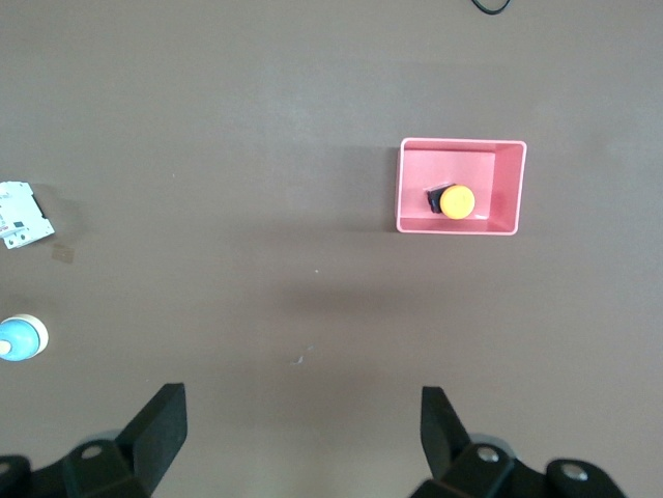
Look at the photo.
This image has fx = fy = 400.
Operator: Depth of pixel (31, 460) from the viewer? Reply in plain English.
Robot: The distance from the camera to pixel (31, 460) is 61.2cm.
Operator: Check which of pixel (191, 452) and pixel (112, 462) is farther from the camera. Reply in plain English.
Robot: Comparing pixel (112, 462) and pixel (191, 452), the more distant object is pixel (191, 452).
Operator: Tell me the distance from the viewpoint to pixel (451, 24). Reply in plain English.
Robot: The camera's distance to pixel (451, 24) comes out to 49.9cm.
Operator: depth from camera for pixel (232, 315)
Reply in plain English.
Robot: The estimated depth of pixel (232, 315) from the camera is 57.1cm.
Operator: Quick one: depth of pixel (440, 266)? Reply in plain English.
Robot: The image puts pixel (440, 266) at a depth of 55.8cm.
Operator: How far away from the viewer does pixel (403, 284) sit? Reply in plain English.
Robot: The camera is separated from pixel (403, 284) by 56.2cm.
